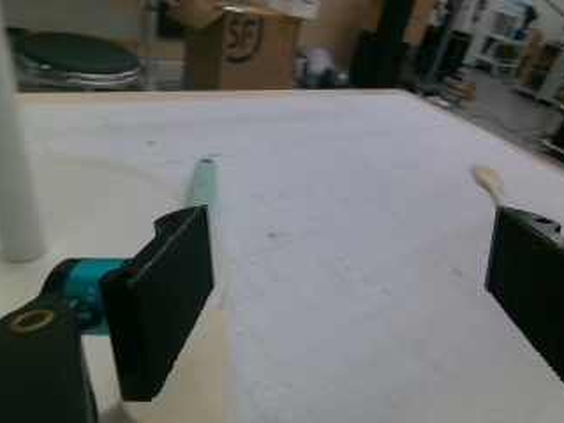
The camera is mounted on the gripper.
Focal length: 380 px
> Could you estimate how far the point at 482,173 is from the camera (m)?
Approx. 0.442 meters
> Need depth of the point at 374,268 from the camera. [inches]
Approx. 10.6 inches
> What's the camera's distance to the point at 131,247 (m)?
Approx. 0.228 meters
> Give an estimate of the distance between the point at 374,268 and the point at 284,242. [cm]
Approx. 6.7 centimeters
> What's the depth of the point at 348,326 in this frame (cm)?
Approx. 22.3 centimeters
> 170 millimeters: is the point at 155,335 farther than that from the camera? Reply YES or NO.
NO
